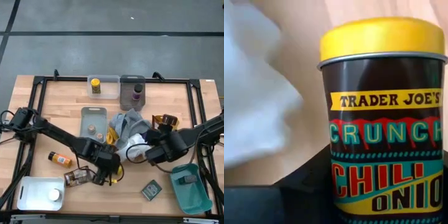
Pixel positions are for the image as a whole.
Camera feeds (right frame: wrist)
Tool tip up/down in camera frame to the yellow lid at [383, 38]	Up.
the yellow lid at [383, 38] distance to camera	2.3 inches.
